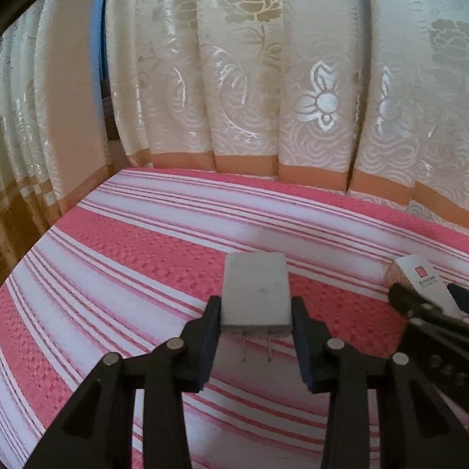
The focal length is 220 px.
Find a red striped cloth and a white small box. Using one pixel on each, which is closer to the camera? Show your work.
Red striped cloth: at (132, 264), depth ≈ 18.3 cm
White small box: at (257, 306), depth ≈ 10.7 cm
Comparison: 10.7 < 18.3
Answer: white small box
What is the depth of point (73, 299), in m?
0.148
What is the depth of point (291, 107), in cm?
21.6
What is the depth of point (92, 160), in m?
0.283
